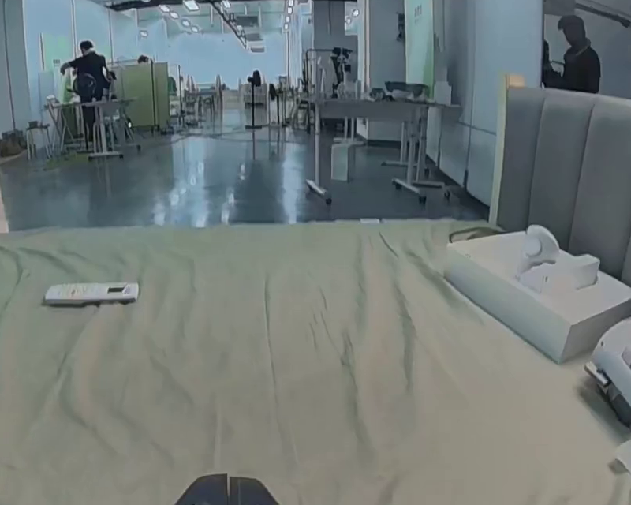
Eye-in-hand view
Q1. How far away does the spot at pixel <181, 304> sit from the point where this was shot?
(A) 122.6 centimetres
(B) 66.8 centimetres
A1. (B)

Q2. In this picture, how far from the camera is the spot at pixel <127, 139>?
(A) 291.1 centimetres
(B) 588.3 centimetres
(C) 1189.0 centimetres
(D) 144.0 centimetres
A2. (B)

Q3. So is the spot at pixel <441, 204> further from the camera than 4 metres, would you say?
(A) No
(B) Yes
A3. (A)

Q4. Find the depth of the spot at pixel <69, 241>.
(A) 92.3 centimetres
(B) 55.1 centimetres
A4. (A)

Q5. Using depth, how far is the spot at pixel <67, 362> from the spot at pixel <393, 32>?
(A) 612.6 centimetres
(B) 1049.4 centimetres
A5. (A)

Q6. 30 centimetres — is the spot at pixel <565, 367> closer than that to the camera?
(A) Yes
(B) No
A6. (B)

